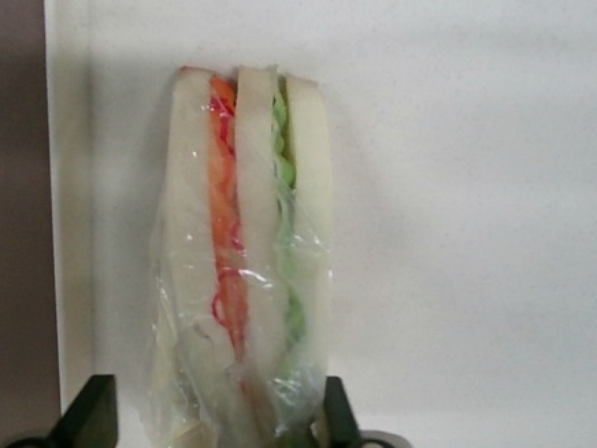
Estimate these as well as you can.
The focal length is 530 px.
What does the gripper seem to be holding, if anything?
The gripper does not appear to be holding anything firmly.
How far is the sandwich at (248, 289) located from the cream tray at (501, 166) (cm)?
11 centimeters or so.
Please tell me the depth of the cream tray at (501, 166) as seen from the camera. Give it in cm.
The cream tray at (501, 166) sits about 20 centimeters away.
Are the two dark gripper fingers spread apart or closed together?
Spread apart
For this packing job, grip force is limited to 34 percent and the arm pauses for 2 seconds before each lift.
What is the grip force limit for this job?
The grip force limit is 34 percent.
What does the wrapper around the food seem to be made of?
It seems to be made of thin, clear plastic.
